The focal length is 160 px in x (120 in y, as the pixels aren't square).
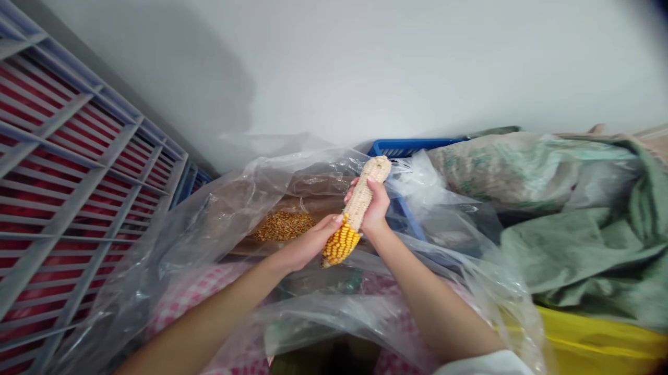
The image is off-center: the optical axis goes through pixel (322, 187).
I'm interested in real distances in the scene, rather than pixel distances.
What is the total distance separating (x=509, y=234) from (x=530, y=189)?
0.13 metres

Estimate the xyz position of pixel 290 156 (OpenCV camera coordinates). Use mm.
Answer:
(-56, -72, 287)

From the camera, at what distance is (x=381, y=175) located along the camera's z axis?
9.65 inches

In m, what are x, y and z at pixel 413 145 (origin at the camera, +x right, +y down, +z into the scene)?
(0.310, -0.189, 0.561)

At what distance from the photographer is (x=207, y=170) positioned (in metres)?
0.62

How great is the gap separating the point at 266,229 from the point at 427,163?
0.66 m

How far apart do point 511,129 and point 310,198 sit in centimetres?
71.9

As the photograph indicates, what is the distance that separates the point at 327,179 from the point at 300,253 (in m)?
0.28

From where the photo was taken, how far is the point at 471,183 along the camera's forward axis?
41.3 centimetres

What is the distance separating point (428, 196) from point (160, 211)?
58.3 centimetres

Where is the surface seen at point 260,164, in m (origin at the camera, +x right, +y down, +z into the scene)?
(-0.098, -0.048, 0.257)

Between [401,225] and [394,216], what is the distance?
1.20 inches

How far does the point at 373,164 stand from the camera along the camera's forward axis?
25.1cm

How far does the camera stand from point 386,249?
23.5 cm

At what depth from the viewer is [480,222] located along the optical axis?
345 millimetres

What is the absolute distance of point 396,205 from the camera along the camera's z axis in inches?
15.56

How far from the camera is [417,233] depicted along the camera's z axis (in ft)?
1.14

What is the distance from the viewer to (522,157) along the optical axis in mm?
350
